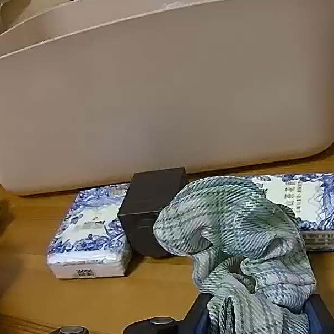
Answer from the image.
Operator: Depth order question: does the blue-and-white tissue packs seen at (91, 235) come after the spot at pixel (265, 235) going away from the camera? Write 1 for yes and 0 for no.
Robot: 1
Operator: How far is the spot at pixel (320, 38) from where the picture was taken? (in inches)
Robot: 8.3 inches
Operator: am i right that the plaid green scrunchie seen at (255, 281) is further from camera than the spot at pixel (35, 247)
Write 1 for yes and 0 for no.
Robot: 0
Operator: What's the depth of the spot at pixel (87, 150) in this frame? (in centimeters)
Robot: 27.7 centimeters
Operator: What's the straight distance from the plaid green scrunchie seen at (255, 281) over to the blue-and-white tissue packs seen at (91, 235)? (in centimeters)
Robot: 12.9 centimeters
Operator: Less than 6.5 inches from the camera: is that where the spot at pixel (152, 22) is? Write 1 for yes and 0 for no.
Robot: 0
